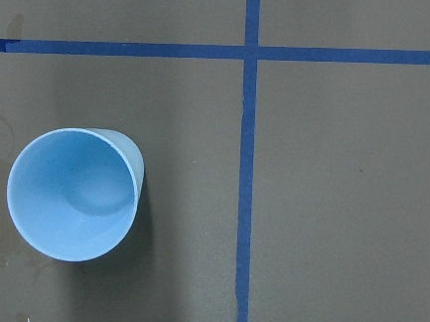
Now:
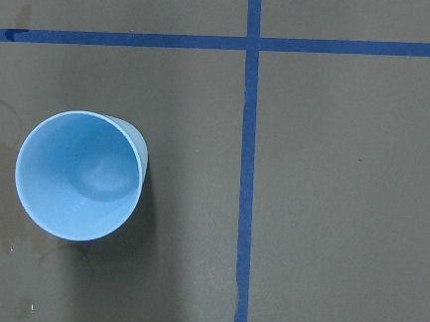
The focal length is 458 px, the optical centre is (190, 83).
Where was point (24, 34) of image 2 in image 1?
[16, 44]
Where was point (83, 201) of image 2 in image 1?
[79, 216]
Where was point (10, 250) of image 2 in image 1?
[5, 265]
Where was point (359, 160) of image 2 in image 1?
[361, 171]
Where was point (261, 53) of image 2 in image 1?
[260, 62]
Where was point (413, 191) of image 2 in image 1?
[416, 202]
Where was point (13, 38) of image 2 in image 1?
[5, 48]
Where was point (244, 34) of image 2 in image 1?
[242, 43]
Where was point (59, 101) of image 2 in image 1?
[52, 113]
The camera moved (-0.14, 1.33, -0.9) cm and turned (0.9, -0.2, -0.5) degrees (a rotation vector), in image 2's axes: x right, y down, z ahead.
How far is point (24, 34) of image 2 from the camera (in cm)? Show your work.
Same point in image 1: (16, 44)
Lens distortion: small
With the camera's turn undone = (16, 44) rotated by (-0.9, 0.2, 0.5) degrees = (18, 50)
Disparity in y = 50 - 34 = 16 px
Pixels from centre = 50 - 83 = -33 px
Depth = (focal length * move down - pixels from centre * move ahead) / disparity = (458 * 1.33 - (-33) * (-0.9)) / 16 = (609.14 - 29.7) / 16 = 579.44 / 16 = 36.2 cm
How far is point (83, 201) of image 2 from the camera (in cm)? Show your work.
Same point in image 1: (79, 216)
Lens distortion: small
With the camera's turn undone = (79, 216) rotated by (-0.9, 0.2, 0.5) degrees = (79, 223)
Disparity in y = 223 - 201 = 22 px
Pixels from centre = 223 - 83 = 140 px
Depth = (focal length * move down - pixels from centre * move ahead) / disparity = (458 * 1.33 - 140 * (-0.9)) / 22 = (609.14 - (-126)) / 22 = 735.14 / 22 = 33.4 cm
